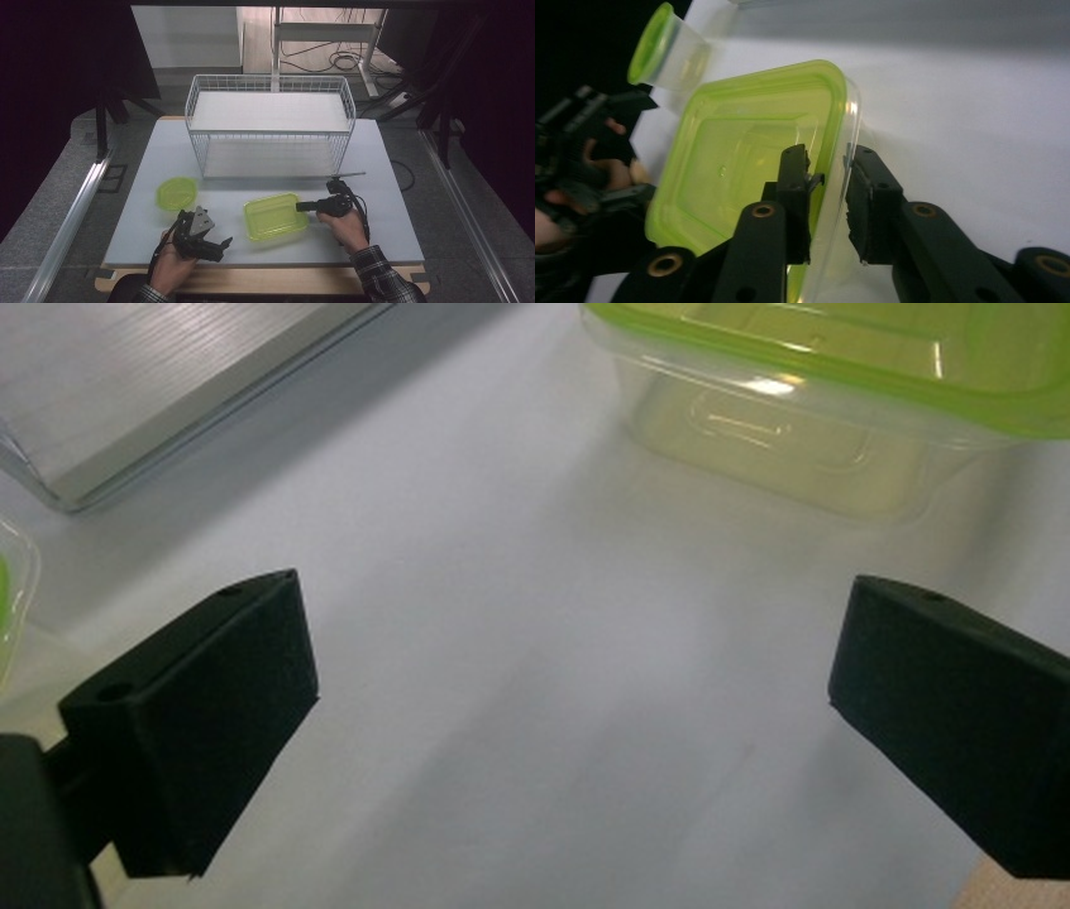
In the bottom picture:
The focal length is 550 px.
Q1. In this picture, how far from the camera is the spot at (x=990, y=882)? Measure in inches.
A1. 4.1 inches

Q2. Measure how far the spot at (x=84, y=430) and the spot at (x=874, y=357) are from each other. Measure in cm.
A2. 26.1 centimeters

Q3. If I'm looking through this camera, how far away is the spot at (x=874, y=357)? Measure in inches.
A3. 6.9 inches

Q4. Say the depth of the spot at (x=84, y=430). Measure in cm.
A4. 18.0 centimeters

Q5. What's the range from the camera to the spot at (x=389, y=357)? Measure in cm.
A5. 20.5 centimeters

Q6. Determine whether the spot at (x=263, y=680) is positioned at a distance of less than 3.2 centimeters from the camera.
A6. No

